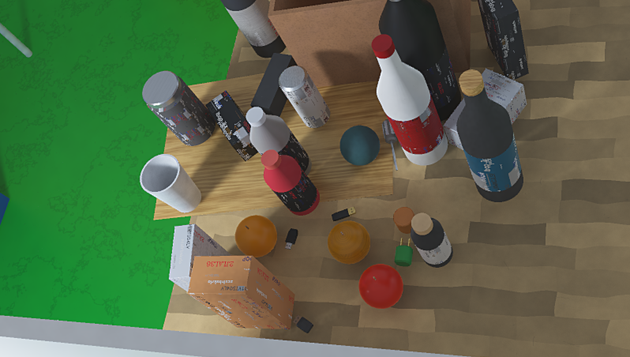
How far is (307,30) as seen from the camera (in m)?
1.299

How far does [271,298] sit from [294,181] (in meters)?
0.195

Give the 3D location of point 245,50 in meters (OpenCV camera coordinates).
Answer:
(-0.142, -0.260, 1.559)

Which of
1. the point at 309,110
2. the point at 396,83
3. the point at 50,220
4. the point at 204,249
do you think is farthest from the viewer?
the point at 50,220

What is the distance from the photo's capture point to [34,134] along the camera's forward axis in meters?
2.758

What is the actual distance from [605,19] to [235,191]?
71.8 centimetres

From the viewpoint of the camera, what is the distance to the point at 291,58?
4.762ft

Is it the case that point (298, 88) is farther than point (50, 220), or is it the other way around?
point (50, 220)

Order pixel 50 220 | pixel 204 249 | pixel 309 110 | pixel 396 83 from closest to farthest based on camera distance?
pixel 396 83
pixel 204 249
pixel 309 110
pixel 50 220

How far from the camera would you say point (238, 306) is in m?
1.161

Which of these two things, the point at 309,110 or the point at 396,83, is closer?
the point at 396,83

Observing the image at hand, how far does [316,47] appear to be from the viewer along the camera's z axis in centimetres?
134.2

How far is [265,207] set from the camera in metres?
1.372

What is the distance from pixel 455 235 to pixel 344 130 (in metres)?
0.296

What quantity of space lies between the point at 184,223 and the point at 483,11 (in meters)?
1.366

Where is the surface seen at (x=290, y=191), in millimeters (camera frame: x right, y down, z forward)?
(-41, 21, 1261)

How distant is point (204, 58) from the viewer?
8.686ft

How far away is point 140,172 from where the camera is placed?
2514 millimetres

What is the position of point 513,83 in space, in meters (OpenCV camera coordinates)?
(0.324, -0.155, 1.248)

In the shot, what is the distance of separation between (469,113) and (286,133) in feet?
1.129

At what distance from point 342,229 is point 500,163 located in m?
0.274

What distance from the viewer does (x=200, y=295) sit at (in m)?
1.134
